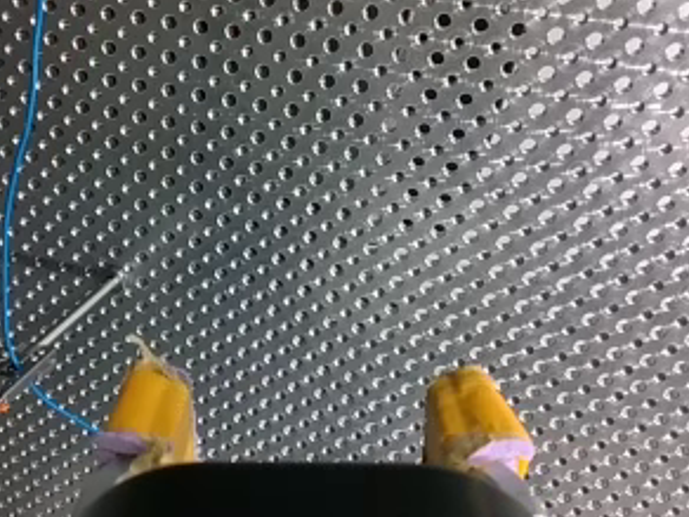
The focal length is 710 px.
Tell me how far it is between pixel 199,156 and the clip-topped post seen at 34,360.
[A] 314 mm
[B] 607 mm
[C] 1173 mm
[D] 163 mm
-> [D] 163 mm
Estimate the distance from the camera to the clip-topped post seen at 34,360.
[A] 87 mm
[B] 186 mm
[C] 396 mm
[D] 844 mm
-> [C] 396 mm
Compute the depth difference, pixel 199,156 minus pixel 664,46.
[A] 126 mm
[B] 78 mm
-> [B] 78 mm
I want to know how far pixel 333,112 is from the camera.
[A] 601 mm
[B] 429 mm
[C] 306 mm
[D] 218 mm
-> [B] 429 mm
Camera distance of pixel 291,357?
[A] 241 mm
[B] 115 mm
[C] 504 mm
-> [C] 504 mm
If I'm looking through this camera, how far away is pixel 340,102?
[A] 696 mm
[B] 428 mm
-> [B] 428 mm
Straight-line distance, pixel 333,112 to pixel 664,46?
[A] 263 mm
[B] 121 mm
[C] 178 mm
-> [C] 178 mm
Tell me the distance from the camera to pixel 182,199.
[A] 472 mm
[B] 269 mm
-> [A] 472 mm
